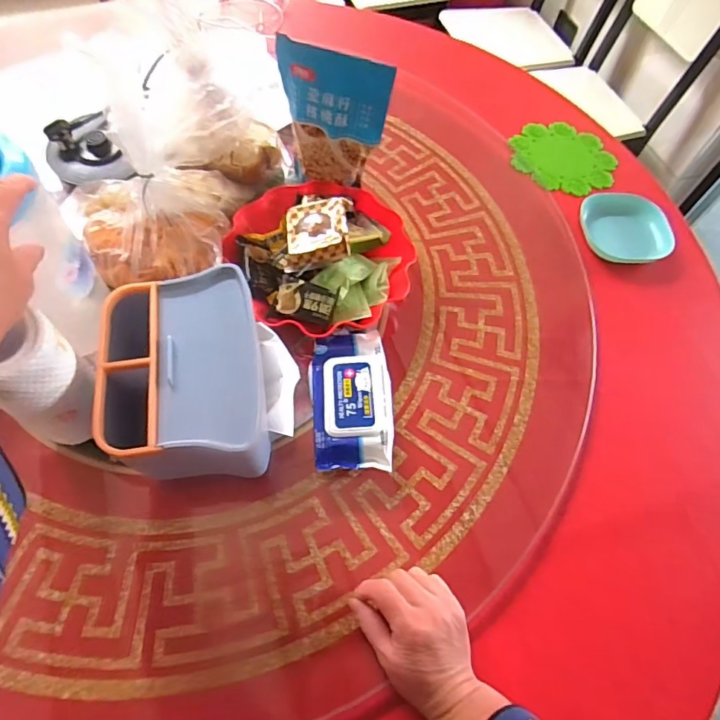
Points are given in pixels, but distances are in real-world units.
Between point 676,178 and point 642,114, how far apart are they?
0.762ft

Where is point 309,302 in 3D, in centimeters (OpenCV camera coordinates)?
(-5.9, -6.8, 55.5)

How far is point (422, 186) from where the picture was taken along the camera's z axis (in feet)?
2.451

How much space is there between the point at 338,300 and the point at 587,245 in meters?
0.404

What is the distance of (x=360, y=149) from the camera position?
61.9 centimetres

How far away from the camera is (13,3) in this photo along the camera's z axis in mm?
1674

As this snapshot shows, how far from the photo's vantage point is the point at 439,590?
44.6 centimetres

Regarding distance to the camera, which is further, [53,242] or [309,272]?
[309,272]

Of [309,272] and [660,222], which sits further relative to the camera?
[660,222]

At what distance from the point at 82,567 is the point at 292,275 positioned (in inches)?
14.88

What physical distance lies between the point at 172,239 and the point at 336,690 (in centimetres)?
61.0

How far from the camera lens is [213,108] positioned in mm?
570

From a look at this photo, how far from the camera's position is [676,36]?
51.96 inches

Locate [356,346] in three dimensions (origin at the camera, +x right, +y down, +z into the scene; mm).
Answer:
(-4, -16, 565)

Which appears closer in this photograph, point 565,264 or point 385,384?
point 385,384

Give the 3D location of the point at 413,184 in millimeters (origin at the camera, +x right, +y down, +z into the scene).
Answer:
(86, -279, 750)

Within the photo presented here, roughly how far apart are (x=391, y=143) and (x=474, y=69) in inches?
13.98

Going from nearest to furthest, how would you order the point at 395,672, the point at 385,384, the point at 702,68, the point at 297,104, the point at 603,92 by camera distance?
the point at 395,672 < the point at 385,384 < the point at 297,104 < the point at 702,68 < the point at 603,92

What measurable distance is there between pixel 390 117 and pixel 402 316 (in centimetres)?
38.0

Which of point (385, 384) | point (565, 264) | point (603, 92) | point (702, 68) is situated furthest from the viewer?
point (603, 92)

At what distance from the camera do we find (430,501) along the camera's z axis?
522 millimetres

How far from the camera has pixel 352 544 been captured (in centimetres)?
49.8

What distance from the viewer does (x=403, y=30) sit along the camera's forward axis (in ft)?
3.424
